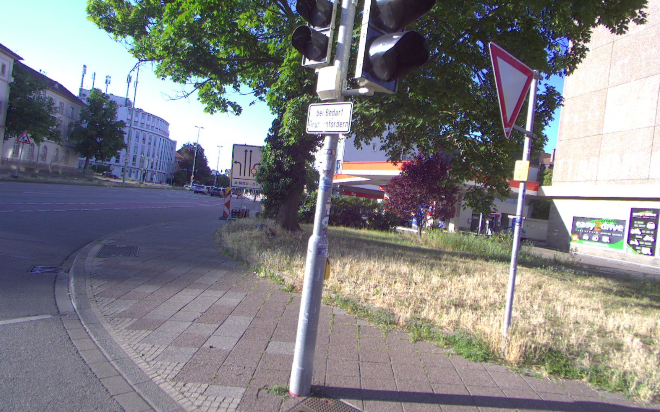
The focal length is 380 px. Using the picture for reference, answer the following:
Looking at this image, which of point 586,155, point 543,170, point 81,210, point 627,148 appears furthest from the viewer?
point 543,170

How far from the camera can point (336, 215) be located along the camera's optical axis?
18.1 metres

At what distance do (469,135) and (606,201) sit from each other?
61.7 ft

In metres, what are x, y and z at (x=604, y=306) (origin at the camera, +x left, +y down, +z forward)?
(-4.62, 1.64, 6.17)

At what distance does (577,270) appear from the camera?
1159 centimetres

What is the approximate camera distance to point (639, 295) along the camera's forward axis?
8.08m

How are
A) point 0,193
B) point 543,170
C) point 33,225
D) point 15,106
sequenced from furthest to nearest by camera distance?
point 543,170 → point 15,106 → point 0,193 → point 33,225

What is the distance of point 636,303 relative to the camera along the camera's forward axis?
6.89 metres

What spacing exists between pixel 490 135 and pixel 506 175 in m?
0.97

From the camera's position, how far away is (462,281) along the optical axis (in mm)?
7161

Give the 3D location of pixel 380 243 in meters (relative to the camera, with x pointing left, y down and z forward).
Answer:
(-1.71, 1.21, 12.72)

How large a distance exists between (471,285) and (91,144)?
2967 inches

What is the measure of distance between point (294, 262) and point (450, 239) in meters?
8.03

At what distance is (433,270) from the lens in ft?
26.4

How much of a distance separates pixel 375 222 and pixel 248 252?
11.1 meters

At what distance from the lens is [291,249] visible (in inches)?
340

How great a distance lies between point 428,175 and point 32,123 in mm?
54059

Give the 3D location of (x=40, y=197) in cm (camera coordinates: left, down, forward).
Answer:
(1237, -33, 1664)

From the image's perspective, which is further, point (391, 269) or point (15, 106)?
point (15, 106)

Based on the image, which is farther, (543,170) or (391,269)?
(543,170)

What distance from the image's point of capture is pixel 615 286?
9099mm

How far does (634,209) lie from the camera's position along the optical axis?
20.0 meters

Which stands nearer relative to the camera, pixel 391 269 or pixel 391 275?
pixel 391 275
